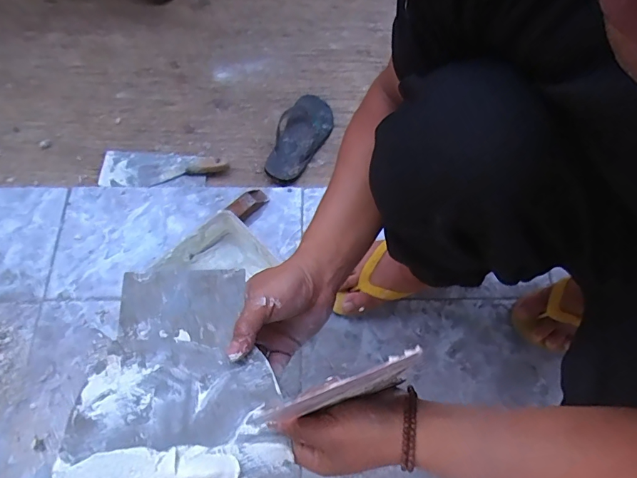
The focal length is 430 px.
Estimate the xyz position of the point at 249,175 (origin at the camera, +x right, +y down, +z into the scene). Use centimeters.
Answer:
(-13.2, -12.2, 81.4)

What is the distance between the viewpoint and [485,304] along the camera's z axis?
0.672 meters

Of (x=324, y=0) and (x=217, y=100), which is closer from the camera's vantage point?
(x=217, y=100)

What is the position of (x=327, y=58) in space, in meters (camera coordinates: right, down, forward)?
(0.019, -0.389, 0.921)

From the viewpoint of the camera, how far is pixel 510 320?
660 mm

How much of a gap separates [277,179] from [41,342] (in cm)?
45.9

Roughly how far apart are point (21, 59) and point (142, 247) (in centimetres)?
54.8

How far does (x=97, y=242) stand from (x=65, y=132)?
0.265 m

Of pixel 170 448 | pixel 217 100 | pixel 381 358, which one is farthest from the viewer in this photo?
pixel 217 100

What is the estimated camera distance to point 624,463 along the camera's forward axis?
0.270 metres

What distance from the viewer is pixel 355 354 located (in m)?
0.647

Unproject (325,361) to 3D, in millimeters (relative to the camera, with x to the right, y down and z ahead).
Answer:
(11, 184, 640)

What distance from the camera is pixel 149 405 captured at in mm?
369

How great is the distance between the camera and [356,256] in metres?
0.441

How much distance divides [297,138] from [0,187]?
524 millimetres

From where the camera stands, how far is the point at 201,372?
38.5cm

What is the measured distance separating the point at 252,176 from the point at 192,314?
451 millimetres

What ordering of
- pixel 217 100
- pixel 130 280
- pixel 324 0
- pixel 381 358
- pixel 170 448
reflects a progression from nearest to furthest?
pixel 170 448
pixel 130 280
pixel 381 358
pixel 217 100
pixel 324 0

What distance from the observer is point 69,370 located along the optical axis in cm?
62.7

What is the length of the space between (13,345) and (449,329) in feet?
2.155

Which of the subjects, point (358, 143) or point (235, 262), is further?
point (235, 262)

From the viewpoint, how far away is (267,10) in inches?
37.46

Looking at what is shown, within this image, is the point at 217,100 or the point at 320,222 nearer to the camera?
the point at 320,222
